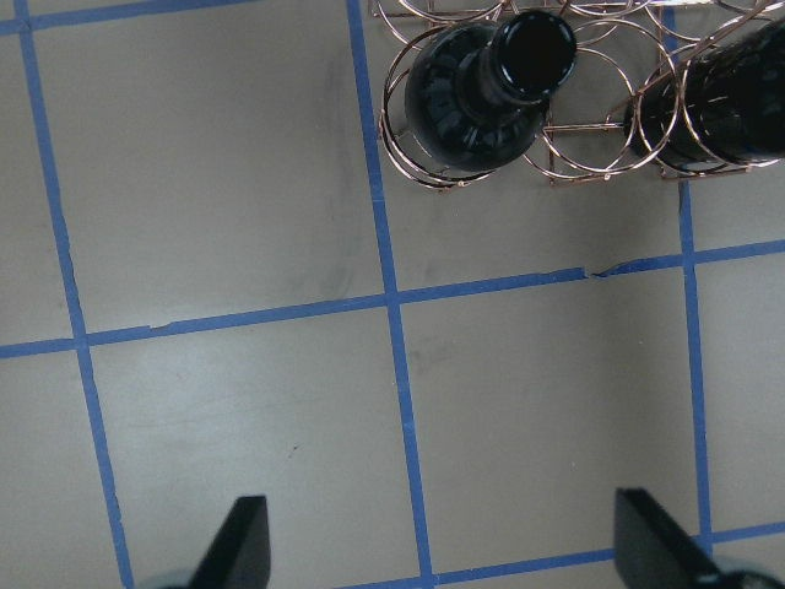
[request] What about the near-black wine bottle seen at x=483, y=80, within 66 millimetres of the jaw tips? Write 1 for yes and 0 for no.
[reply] 0
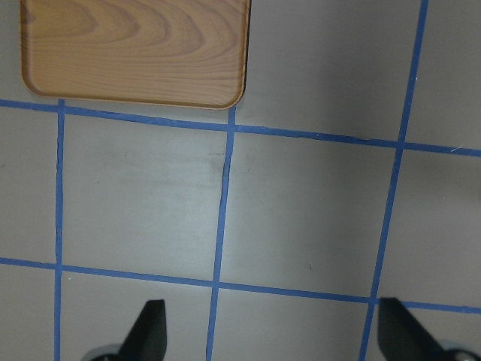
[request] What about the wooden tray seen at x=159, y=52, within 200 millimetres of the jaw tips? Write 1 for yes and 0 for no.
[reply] 0
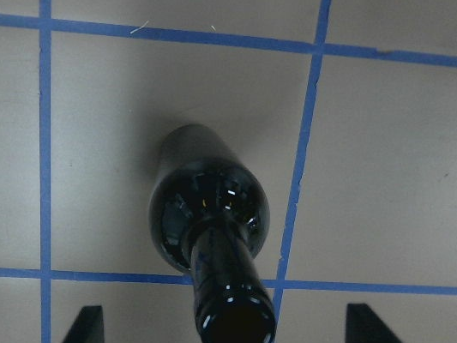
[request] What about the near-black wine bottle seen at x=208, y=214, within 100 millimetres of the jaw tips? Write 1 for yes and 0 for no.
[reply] 1
